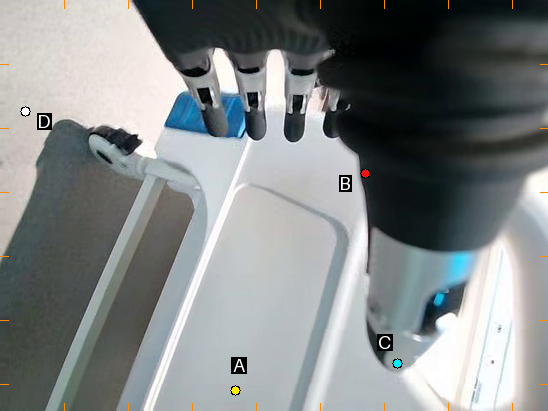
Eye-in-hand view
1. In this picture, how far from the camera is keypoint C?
Estimated at 8.7 cm.
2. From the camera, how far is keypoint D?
46.4 cm.
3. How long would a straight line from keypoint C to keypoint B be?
approx 6.5 cm
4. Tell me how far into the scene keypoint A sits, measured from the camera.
It's about 15.1 cm away.
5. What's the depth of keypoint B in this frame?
Roughly 6.2 cm.
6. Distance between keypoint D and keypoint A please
roughly 59.9 cm
